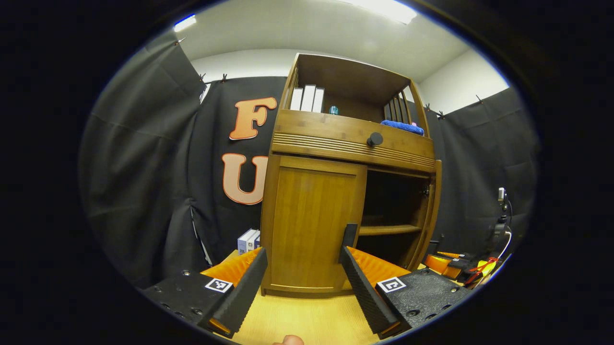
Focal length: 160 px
Of the spot at (304, 119) and the spot at (260, 258), is the latter farther from the camera? Return a boolean.
Answer: False
Find the distance between the shoe cabinet at (350, 138) and the camera. Round it.
Answer: Approx. 42 centimetres
Need to know the nearer one: the spot at (406, 205) or the spot at (212, 196).
Answer: The spot at (406, 205)
What distance is the spot at (192, 143) from the camera at? Round it.
Answer: Approx. 73 centimetres
what is distance of the spot at (377, 213) to the camera
Round it.
Answer: Approx. 75 centimetres
Let me know the depth of the spot at (401, 227). Round it.
Answer: Approx. 46 centimetres
Q: distance between the spot at (192, 143) and the shoe cabinet at (350, 138)? Round it.
Answer: Approx. 89 centimetres
Based on this photo, what's the distance between the spot at (377, 213) and the spot at (406, 205)? Round it.
Answer: Approx. 23 centimetres
